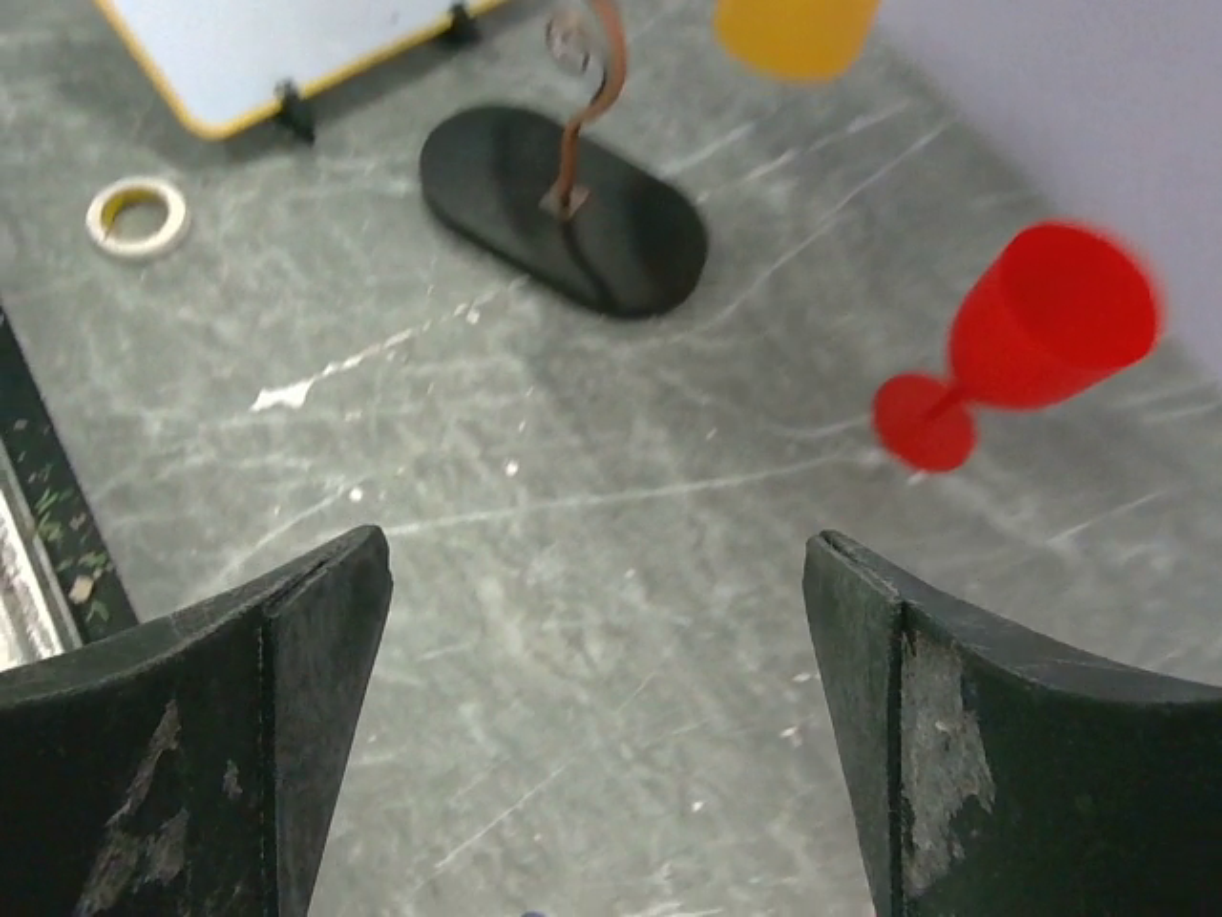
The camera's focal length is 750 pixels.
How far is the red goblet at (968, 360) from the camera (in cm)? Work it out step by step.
True span ≈ 17.8 cm
Opposite edges: (875, 416), (1137, 262)
Span in the image = √((1137 - 875)² + (416 - 262)²) = 304 px
Distance from the camera = focal length · true span / span in the image = 750 · 17.8 / 304 = 43.9 cm
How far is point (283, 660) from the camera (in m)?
0.100
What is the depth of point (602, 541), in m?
0.459
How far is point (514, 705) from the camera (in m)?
0.419
